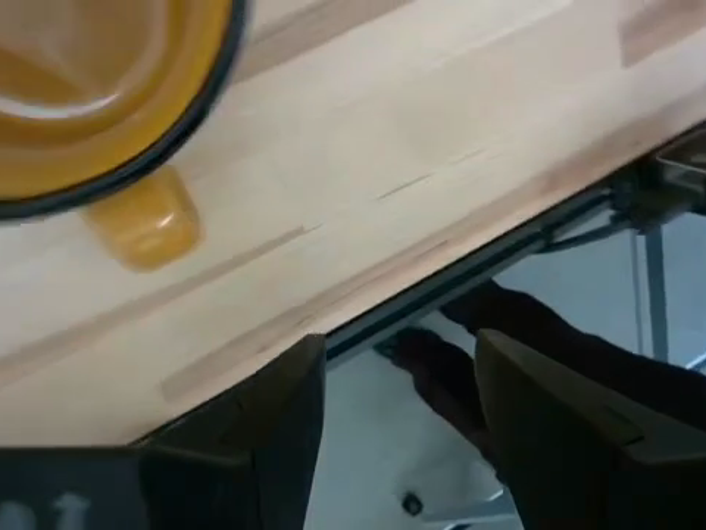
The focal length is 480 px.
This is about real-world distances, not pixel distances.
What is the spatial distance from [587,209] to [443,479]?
1525mm

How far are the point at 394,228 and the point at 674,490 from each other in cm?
20.6

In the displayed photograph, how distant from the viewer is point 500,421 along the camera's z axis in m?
0.090

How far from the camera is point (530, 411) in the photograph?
0.257ft

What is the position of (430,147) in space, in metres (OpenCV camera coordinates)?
(0.039, -0.059, 0.239)

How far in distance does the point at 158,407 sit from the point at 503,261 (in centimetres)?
20.6

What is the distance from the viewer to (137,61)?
0.565 feet

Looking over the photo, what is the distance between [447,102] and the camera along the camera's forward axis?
0.766ft

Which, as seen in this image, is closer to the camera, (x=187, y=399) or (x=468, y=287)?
(x=187, y=399)

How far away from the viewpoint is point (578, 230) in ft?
0.972

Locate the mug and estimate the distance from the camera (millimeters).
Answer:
(41,81), 166 millimeters

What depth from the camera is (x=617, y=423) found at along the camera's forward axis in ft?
0.205

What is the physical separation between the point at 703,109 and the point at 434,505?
163.2 centimetres

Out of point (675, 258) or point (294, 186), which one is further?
point (675, 258)

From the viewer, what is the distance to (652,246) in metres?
1.550

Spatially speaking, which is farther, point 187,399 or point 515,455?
point 187,399

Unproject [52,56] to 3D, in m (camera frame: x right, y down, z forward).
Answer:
(-0.104, -0.072, 0.165)

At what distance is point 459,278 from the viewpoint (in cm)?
27.5
